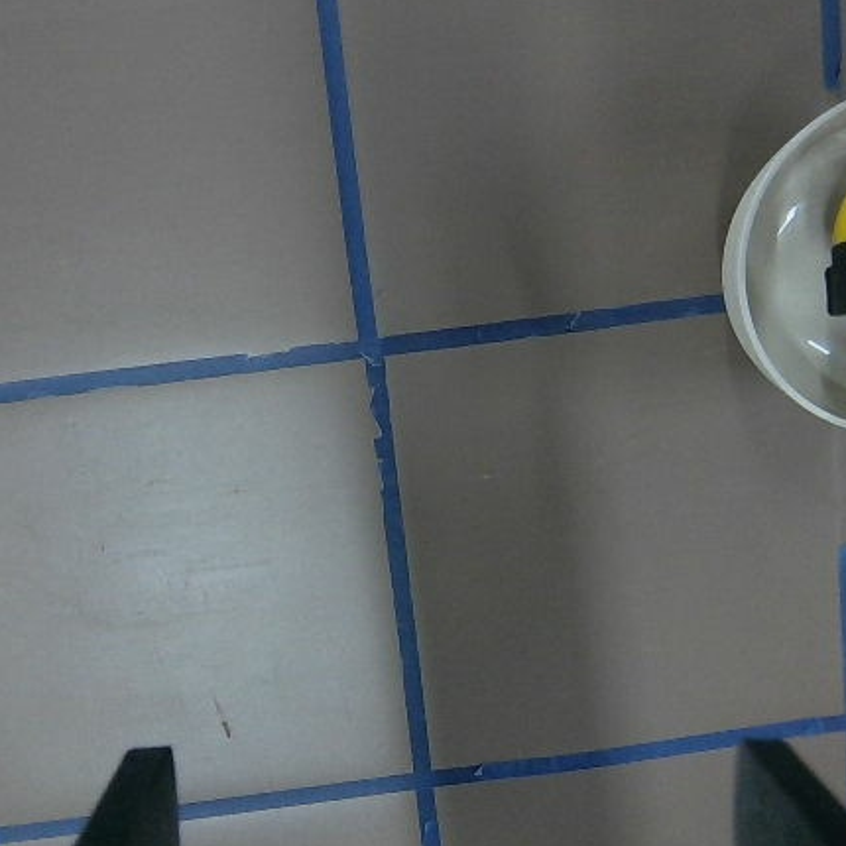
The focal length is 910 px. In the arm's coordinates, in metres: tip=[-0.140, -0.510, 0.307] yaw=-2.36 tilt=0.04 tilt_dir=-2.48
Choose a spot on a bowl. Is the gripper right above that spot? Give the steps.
Bowl: pixel (813, 353)
Where the gripper would land: (381, 474)
Error right in the picture ≈ 0.218 m
Error up in the picture ≈ 0.058 m
Picture right, in the arm's axes = (cos(yaw), sin(yaw)) = (cos(-2.36), sin(-2.36)) = (-0.710, -0.704)
Picture up, in the arm's axes = (-sin(yaw), cos(yaw)) = (0.704, -0.710)
Move = error right × picture right + error up × picture up = 0.218 × (-0.710, -0.704) + 0.058 × (0.704, -0.710) = (-0.114, -0.195) m
New position = tip + move = (-0.140, -0.510) + (-0.114, -0.195) = (-0.254, -0.705) m
Length of the move = √((-0.114)² + (-0.195)²) = 0.226 m
Lined up (within 0.02 m)? 0.226 ≥ 0.02, so no
